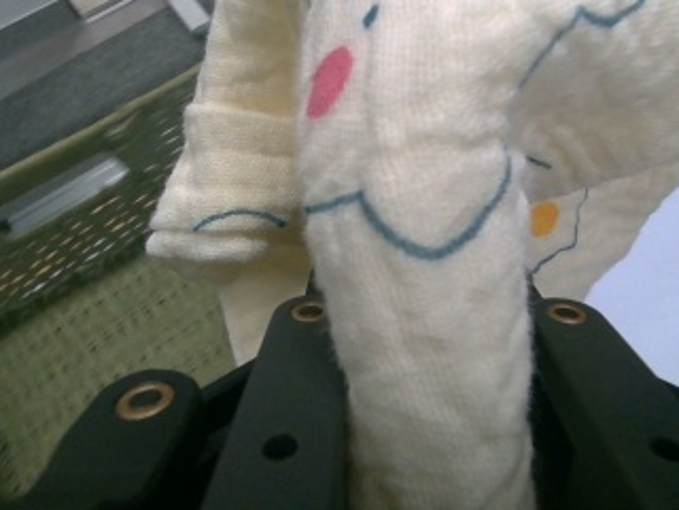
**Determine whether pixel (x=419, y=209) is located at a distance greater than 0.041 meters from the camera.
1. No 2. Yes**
2

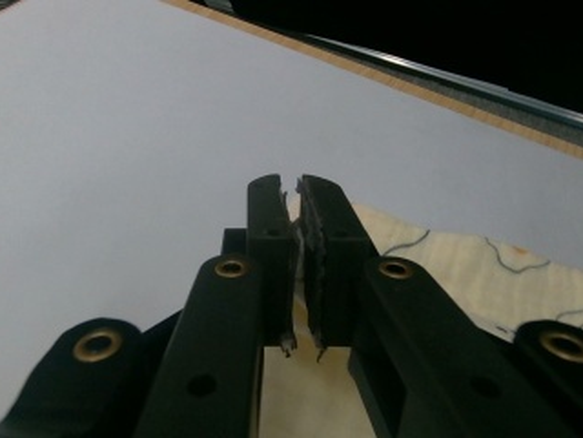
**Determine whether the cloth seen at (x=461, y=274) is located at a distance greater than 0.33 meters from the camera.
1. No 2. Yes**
1

